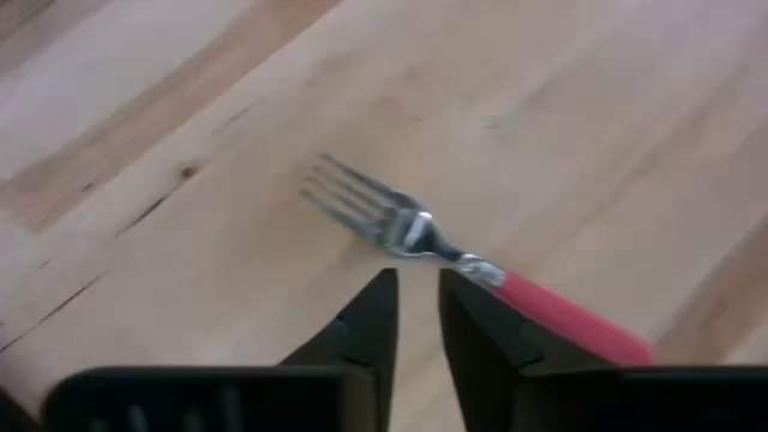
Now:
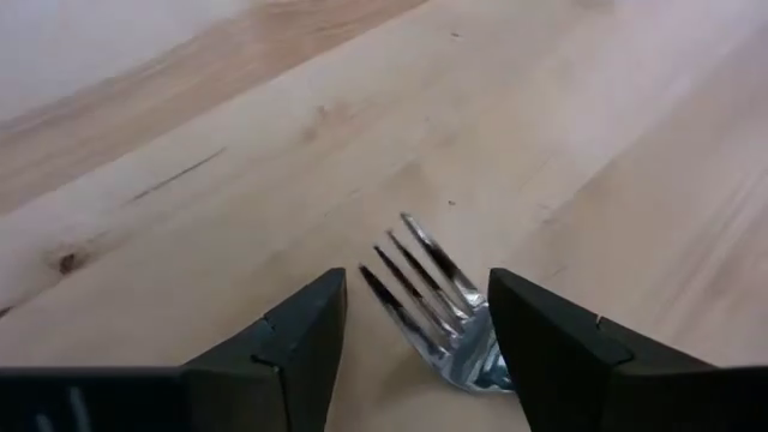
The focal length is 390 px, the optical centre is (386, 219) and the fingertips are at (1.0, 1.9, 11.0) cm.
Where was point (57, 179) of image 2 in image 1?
[171, 127]
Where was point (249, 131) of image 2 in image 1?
[273, 83]
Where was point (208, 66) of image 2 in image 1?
[243, 42]
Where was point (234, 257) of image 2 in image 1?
[271, 165]
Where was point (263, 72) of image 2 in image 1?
[280, 39]
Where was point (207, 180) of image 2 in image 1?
[251, 119]
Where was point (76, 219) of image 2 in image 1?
[184, 148]
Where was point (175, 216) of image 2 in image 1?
[236, 142]
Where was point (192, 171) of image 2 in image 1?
[243, 114]
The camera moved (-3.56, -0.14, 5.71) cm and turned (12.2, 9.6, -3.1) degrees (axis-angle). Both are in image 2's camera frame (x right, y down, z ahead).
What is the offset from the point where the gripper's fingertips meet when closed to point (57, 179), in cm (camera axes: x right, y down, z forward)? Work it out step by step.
Match in image 1: (171, 127)
Lens distortion: small
Without the rotation = (171, 127) rotated by (-12.2, -9.6, 3.1) degrees = (89, 192)
Parallax in x = 89 − 57 = 32 px
Pixels from centre = 89 − 386 = -297 px
Depth = (focal length × move right − pixels from centre × move ahead) ÷ parallax = (390 × (-3.56) − (-297) × 5.71) ÷ 32 = (-1388.4 − (-1695.87)) ÷ 32 = 307.47 ÷ 32 = 9.6 cm
Right of the camera = (x − centre x) × depth ÷ focal length = (57 − 386) × 9.6 ÷ 390 = -8.1 cm
Down from the camera = (y − centre y) × depth ÷ focal length = (179 − 219) × 9.6 ÷ 390 = -1.0 cm
From the fingertips = (right, down, depth) − fingertips = (-8.1, -1.0, 9.6) − (1.0, 1.9, 11.0) = (-9.1, -2.9, -1.4) cm
Would closing now pinch that exact spot? no
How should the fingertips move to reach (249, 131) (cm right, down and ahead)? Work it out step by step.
Match in image 1: (273, 83)
Lens distortion: small
Without the rotation = (273, 83) rotated by (-12.2, -9.6, 3.1) degrees = (211, 158)
Parallax in x = 211 − 249 = -38 px
Pixels from centre = 211 − 386 = -175 px
Depth = (focal length × move right − pixels from centre × move ahead) ÷ parallax = (390 × (-3.56) − (-175) × 5.71) ÷ (-38) = (-1388.4 − (-999.25)) ÷ (-38) = -389.15 ÷ (-38) = 10.2 cm
Right of the camera = (x − centre x) × depth ÷ focal length = (249 − 386) × 10.2 ÷ 390 = -3.6 cm
Down from the camera = (y − centre y) × depth ÷ focal length = (131 − 219) × 10.2 ÷ 390 = -2.3 cm
From the fingertips = (right, down, depth) − fingertips = (-3.6, -2.3, 10.2) − (1.0, 1.9, 11.0) = (-4.6, -4.2, -0.8) cm
Would closing now pinch that exact spot? no
